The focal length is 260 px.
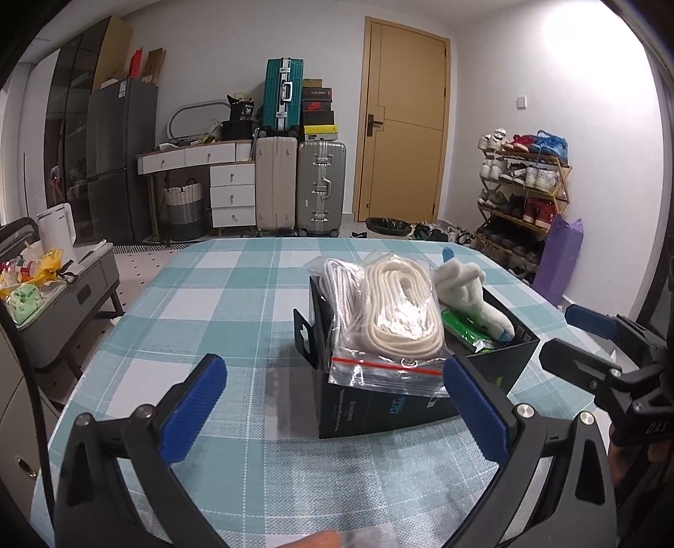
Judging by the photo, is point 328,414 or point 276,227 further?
point 276,227

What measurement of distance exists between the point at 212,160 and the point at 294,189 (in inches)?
26.00

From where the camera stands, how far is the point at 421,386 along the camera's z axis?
0.439 feet

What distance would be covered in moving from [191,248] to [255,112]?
66.34 inches

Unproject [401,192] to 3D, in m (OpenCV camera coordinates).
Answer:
(0.650, -0.875, 2.415)

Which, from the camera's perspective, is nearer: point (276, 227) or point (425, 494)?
point (425, 494)

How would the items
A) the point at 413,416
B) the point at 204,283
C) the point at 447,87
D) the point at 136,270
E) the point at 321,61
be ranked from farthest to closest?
the point at 447,87 → the point at 321,61 → the point at 136,270 → the point at 204,283 → the point at 413,416

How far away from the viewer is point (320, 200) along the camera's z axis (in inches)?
72.14

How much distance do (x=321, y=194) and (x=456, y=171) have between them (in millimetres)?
1466

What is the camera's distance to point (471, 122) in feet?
6.056

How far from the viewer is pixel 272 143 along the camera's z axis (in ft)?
5.242

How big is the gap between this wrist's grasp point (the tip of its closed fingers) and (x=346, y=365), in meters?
0.014

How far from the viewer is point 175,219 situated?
168.8 cm

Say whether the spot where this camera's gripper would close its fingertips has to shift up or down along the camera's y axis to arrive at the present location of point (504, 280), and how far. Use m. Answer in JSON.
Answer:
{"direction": "up", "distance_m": 0.034}

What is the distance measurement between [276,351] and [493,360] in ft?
0.634

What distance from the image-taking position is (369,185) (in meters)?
2.334

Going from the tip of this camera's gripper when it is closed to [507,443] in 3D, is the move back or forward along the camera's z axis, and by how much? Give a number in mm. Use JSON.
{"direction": "back", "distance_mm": 76}

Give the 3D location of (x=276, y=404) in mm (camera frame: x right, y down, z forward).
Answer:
(-47, 99, 188)

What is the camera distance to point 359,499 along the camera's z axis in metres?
0.120

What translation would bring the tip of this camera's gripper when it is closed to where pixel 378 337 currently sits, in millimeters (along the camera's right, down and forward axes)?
(25, -2, 14)

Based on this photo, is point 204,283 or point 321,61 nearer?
point 204,283

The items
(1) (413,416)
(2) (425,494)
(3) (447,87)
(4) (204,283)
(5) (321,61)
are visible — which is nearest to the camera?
(2) (425,494)

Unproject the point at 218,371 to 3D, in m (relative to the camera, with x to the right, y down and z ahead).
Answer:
(-0.051, 0.039, 0.099)

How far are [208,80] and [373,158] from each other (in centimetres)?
171.0

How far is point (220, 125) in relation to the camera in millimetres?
1518

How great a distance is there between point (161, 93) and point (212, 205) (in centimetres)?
134.1

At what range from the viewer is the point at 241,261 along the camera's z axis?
0.435 metres
